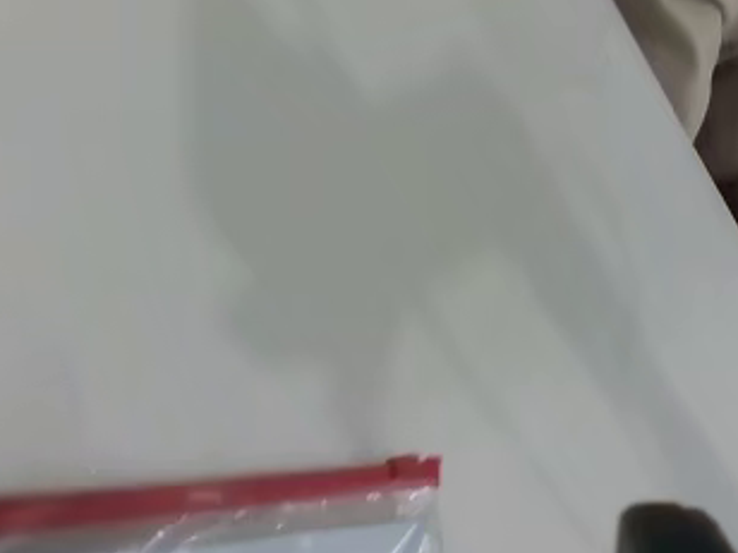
Q1. What's the as-the-crow-flies distance from the point at [413, 101] to the point at [696, 295]? [m] Answer in a sentence.
A1. My estimate is 0.249m.

Q2. Tell me how far it is between the point at [386, 432] and the point at [168, 63]. [m] Answer in a sentence.
A2. I'd say 0.142m.

Q3. Is the point at [566, 405] more in the foreground than the point at [386, 432]? Yes or no?
A3. no

